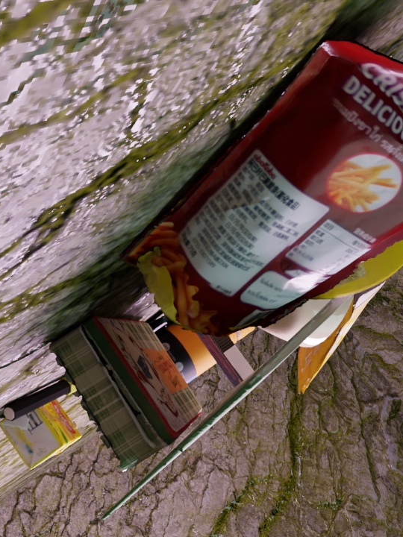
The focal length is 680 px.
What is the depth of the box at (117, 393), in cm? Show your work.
Opposite edges: (89, 320), (166, 446)
Real size ≈ 12.8 cm
Apparent size = √((166 − 89)² + (446 − 320)²) = 148 px
Distance from the camera = focal length × real size / apparent size = 680 × 12.8 / 148 = 58.8 cm
